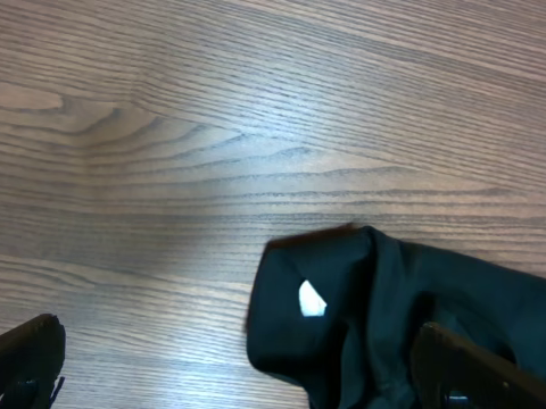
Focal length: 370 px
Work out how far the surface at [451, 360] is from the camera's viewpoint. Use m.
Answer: Somewhere near 0.083m.
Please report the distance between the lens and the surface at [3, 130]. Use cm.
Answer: 24.5cm or so.
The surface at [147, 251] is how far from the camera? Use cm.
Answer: 28.1cm, roughly.
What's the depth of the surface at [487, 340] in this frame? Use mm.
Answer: Estimated at 350mm.
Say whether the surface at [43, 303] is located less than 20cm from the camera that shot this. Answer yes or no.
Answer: No.
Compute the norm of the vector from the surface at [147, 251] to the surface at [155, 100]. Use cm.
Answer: Looks like 11.5cm.
